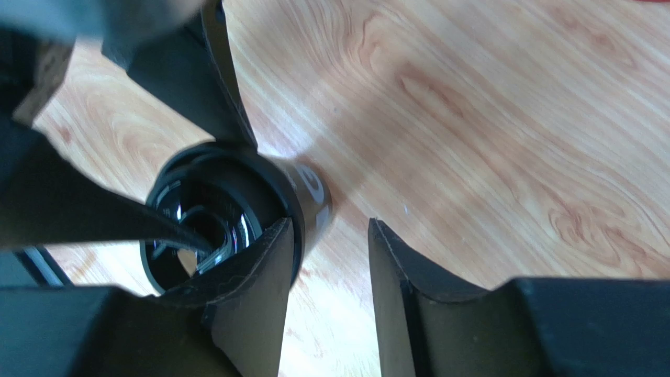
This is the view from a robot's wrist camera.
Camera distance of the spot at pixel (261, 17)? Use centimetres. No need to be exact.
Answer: The spot at pixel (261, 17) has a depth from the camera of 25cm.
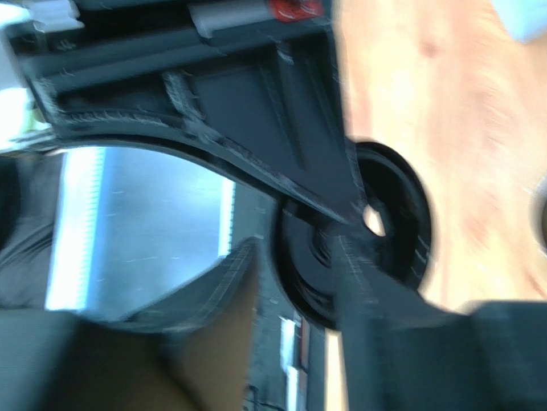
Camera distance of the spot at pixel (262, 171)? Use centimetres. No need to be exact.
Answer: The spot at pixel (262, 171) has a depth from the camera of 14cm.
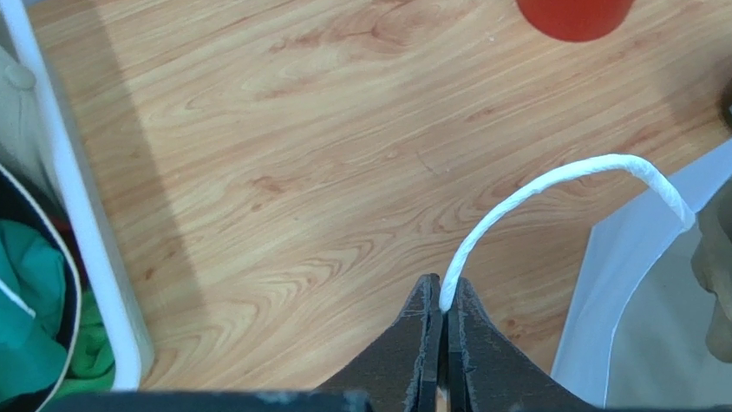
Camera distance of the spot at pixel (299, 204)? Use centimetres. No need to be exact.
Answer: The spot at pixel (299, 204) has a depth from the camera of 46cm.
